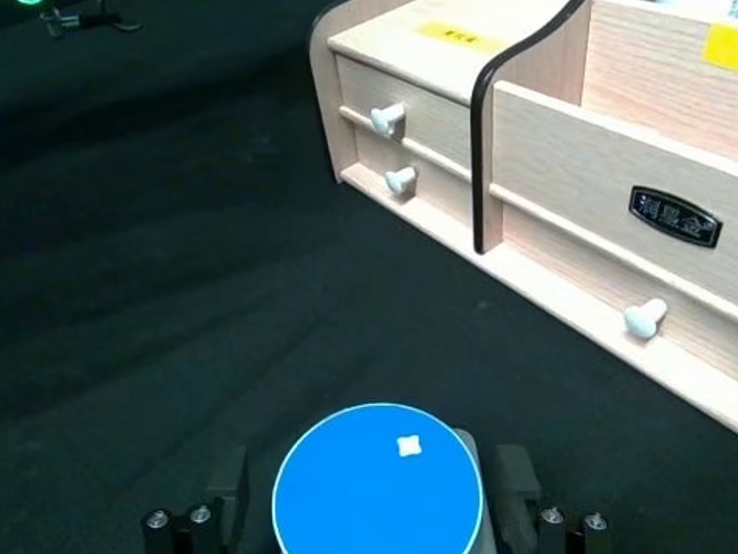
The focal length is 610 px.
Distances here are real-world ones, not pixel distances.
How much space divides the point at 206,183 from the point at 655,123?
25.1 cm

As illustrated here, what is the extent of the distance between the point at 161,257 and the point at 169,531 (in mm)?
218

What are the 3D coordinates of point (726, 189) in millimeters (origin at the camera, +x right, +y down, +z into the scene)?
(102, -25, 178)

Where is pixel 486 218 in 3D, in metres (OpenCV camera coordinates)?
(0.052, -0.026, 0.272)

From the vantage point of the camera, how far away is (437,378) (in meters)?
0.246

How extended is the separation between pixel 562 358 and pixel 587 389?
0.017 m

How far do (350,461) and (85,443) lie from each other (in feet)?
0.450

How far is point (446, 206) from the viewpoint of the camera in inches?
11.99

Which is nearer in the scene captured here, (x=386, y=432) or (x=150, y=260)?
(x=386, y=432)

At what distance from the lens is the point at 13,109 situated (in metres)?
0.503

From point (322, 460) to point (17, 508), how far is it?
14.1 cm

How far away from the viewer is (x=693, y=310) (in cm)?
21.4

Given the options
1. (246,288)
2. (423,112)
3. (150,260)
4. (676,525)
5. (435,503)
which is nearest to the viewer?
(435,503)

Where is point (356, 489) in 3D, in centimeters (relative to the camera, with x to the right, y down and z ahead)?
(-0.3, 5.6, 15.9)

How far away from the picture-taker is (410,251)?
30.3 centimetres

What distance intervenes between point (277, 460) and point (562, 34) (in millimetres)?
199

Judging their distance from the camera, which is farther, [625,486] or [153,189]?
[153,189]

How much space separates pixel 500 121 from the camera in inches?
9.39

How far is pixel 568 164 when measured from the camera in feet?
0.729

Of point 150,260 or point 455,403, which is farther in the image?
point 150,260

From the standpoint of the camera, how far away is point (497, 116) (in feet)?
0.783

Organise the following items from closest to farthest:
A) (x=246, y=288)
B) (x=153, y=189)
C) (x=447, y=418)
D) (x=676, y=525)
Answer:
(x=676, y=525) < (x=447, y=418) < (x=246, y=288) < (x=153, y=189)

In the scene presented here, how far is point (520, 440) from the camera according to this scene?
0.728 feet
